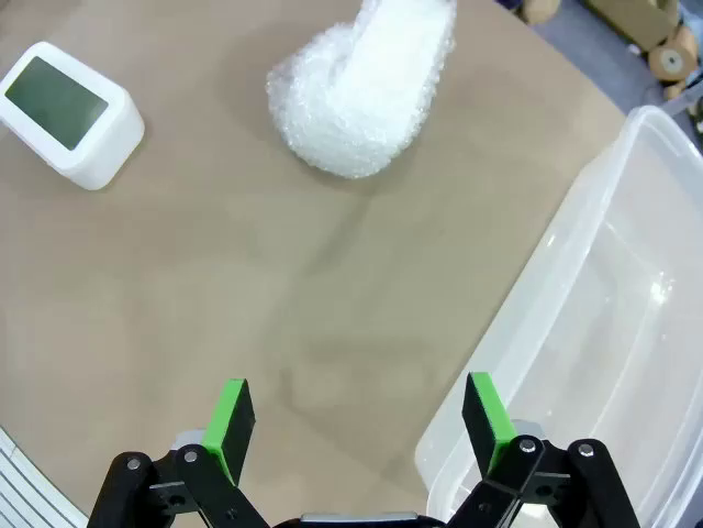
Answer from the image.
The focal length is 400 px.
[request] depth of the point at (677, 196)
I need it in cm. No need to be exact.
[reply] about 25 centimetres
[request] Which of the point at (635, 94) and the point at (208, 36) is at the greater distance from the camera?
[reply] the point at (635, 94)
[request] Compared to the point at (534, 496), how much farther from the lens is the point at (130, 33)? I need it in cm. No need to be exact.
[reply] about 18 centimetres
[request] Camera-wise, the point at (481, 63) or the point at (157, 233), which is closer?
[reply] the point at (157, 233)
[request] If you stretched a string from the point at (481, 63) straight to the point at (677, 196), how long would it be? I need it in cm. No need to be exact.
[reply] about 21 centimetres
